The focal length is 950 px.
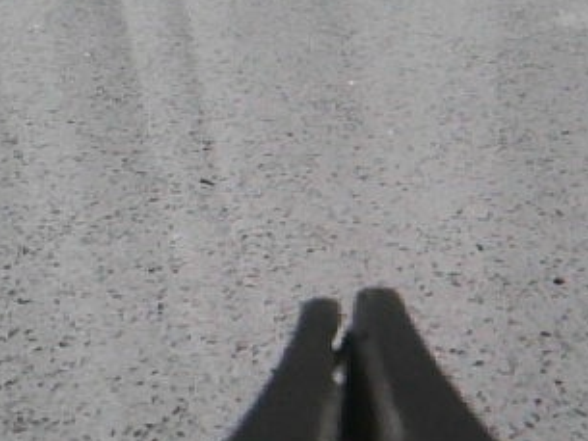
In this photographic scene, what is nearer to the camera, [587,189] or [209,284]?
[209,284]

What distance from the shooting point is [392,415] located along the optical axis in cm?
8.7

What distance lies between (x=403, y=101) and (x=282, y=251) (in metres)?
0.12

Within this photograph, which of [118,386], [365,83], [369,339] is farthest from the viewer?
[365,83]

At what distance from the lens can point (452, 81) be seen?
1.299 ft

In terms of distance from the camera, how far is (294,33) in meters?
0.46

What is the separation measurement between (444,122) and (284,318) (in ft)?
0.43

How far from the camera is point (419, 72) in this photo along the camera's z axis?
40.6cm

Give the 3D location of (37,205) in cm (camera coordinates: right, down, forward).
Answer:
(-8.6, -0.6, 32.6)

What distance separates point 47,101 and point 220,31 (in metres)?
0.10

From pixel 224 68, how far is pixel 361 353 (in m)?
0.34

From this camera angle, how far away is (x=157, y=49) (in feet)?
1.46

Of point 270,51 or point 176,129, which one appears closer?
point 176,129

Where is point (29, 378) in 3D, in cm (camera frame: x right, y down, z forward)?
(-6.6, 3.9, 25.2)

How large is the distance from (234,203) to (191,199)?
1.5 centimetres

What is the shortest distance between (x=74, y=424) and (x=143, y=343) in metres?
0.03

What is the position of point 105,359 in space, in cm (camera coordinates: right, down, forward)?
(-4.9, 3.5, 25.6)

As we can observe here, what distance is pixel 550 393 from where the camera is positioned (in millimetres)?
235

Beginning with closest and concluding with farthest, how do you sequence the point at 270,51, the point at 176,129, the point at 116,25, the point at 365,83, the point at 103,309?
the point at 103,309 < the point at 176,129 < the point at 365,83 < the point at 270,51 < the point at 116,25

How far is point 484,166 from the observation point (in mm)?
331

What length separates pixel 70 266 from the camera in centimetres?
29.4

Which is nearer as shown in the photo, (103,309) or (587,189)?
(103,309)

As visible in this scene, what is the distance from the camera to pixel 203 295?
0.910 ft
